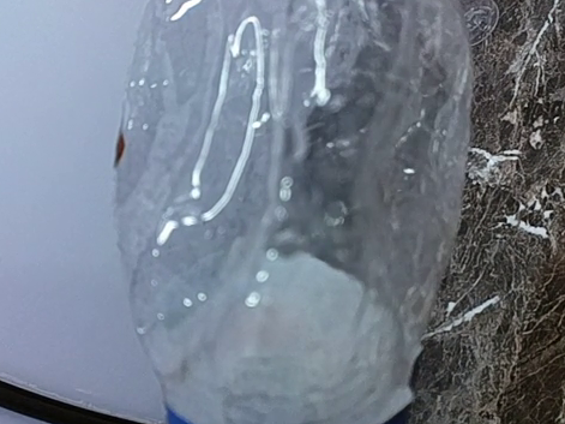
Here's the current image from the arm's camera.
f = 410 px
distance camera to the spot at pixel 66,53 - 47.3 centimetres
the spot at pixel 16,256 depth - 48.0 centimetres
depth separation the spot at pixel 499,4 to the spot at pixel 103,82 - 15.3 centimetres
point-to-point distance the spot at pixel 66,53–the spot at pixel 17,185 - 19.1 centimetres
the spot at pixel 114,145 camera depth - 52.1 centimetres
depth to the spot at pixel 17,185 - 47.0 centimetres
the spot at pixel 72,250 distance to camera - 51.4 centimetres
